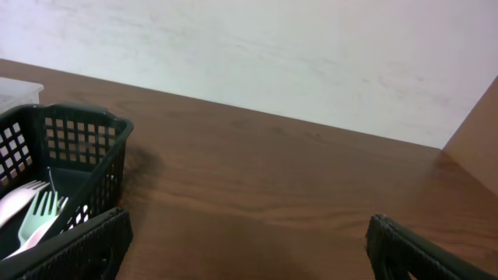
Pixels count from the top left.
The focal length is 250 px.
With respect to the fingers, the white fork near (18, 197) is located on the left.
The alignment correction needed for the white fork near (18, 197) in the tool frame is 24 centimeters left and 10 centimeters down.
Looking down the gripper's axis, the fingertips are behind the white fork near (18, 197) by 14 centimeters.
